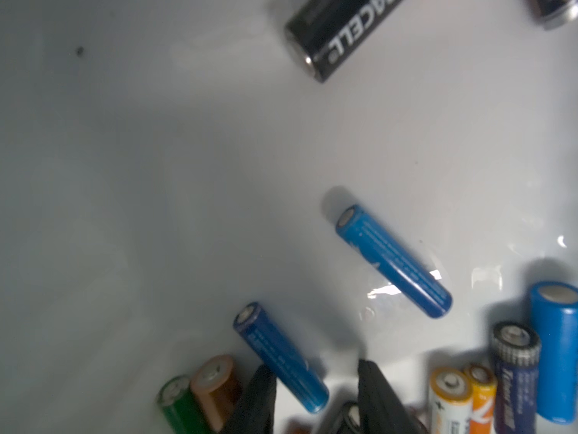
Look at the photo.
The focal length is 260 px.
The slim dark-blue battery at (280,356) sideways from the fingers: how far (cm)?
1.2 cm left
Please tell me if, in the camera image, the end effector must shift up or down to be aimed at the slim dark-blue battery at (280,356).
up
